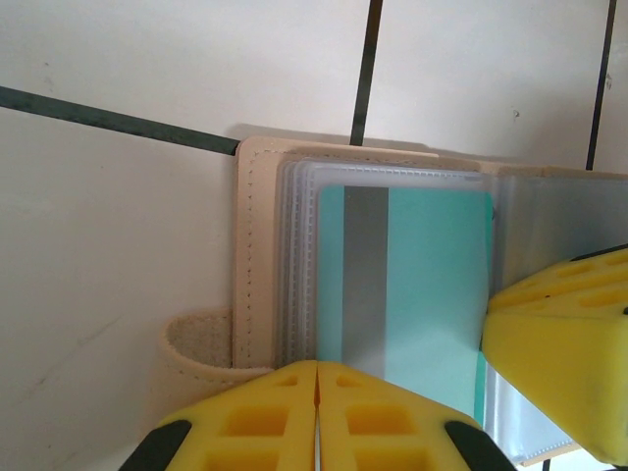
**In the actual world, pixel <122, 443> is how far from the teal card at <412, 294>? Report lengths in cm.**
8 cm

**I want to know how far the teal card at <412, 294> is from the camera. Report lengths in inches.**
4 in

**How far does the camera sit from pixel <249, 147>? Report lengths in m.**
0.09 m

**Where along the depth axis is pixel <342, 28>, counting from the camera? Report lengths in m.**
0.10 m

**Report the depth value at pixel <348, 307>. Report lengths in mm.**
97 mm

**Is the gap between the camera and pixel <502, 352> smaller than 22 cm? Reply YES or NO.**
YES

